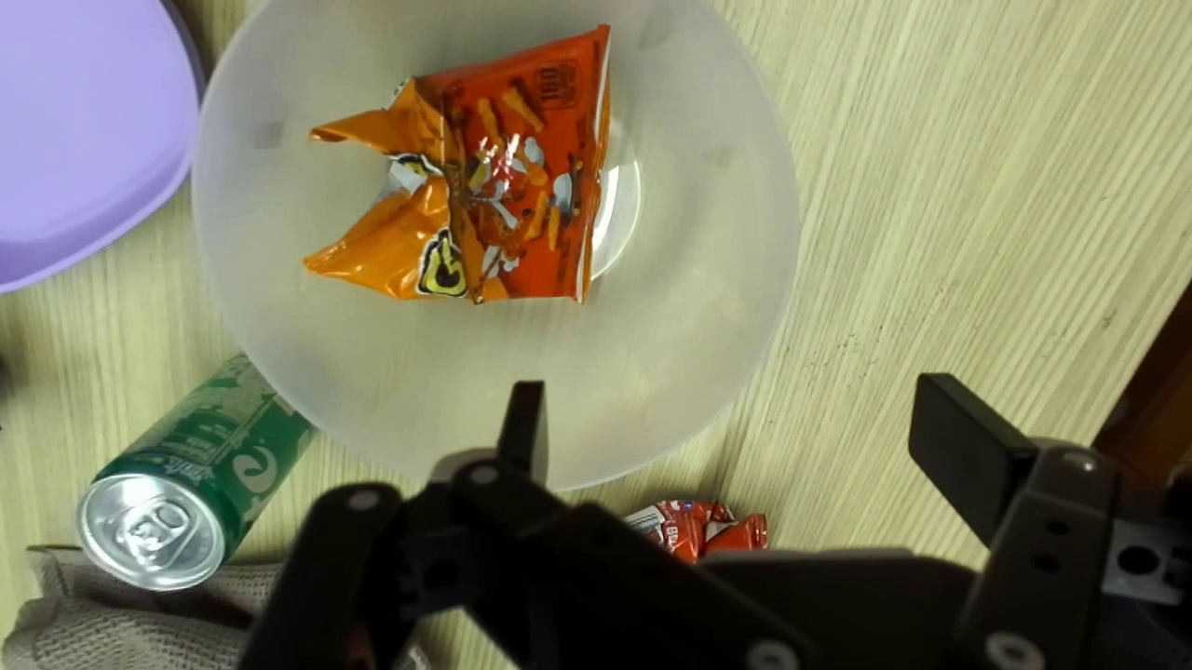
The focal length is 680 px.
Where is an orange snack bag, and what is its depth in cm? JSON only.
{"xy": [521, 176], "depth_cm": 25.8}
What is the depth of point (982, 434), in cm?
12.9
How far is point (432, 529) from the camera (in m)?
0.105
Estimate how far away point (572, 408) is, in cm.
31.0
